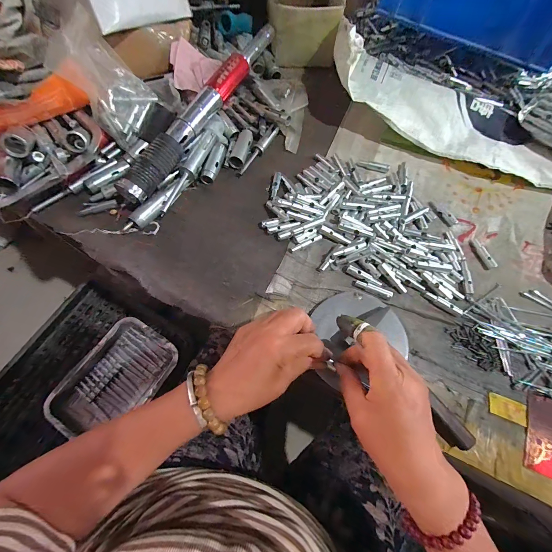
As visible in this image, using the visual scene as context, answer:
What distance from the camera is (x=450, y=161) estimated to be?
1.578 ft

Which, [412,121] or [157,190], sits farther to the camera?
[412,121]

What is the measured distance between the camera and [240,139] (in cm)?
46.8

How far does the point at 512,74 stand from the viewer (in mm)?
552

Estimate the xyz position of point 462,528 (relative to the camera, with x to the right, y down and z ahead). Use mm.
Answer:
(144, 196, 217)

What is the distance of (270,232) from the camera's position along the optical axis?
1.349 feet

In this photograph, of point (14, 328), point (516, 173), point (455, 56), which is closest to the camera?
point (516, 173)

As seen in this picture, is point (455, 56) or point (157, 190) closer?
point (157, 190)

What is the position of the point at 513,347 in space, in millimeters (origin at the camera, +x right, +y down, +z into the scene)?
(309, 93, 365)

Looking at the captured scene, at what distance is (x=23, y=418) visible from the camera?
62.5cm

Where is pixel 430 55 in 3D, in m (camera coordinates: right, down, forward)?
(0.310, -0.444, 0.564)

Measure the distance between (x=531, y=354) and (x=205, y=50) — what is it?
0.705 m

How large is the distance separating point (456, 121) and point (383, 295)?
0.376 m

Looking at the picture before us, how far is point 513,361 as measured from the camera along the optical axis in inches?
14.18

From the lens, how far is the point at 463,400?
1.111 ft

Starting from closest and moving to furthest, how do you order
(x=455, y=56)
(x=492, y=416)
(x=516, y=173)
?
(x=492, y=416) → (x=516, y=173) → (x=455, y=56)

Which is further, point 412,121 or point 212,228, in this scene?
point 412,121

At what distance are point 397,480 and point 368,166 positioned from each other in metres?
0.432

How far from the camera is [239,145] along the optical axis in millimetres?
460

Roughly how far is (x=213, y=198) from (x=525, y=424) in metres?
0.506

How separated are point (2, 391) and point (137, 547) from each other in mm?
618

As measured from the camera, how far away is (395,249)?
397mm

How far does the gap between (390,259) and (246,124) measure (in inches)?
12.90
